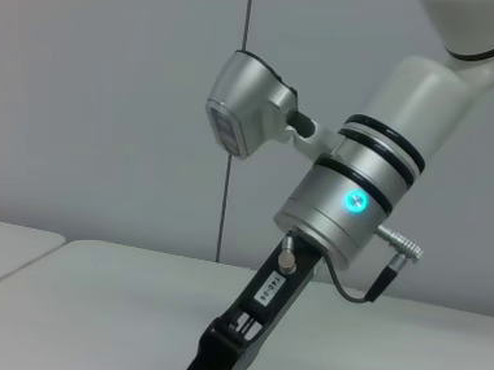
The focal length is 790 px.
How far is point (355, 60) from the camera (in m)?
0.781
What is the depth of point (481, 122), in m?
0.768
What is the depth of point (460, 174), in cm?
78.4
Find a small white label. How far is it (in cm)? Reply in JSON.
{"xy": [274, 283], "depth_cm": 45.0}
